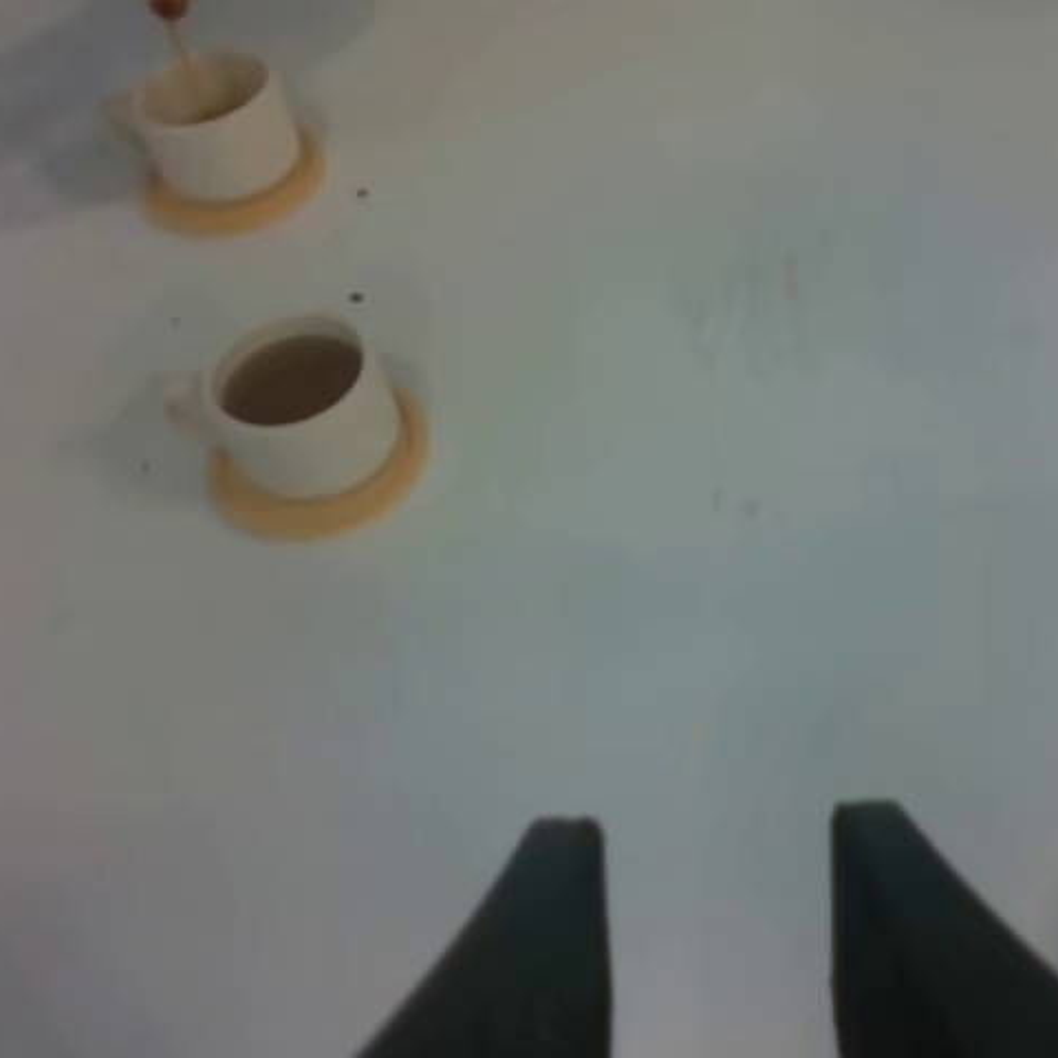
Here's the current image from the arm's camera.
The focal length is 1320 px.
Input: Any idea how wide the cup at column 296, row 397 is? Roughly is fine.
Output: 6 centimetres or so.
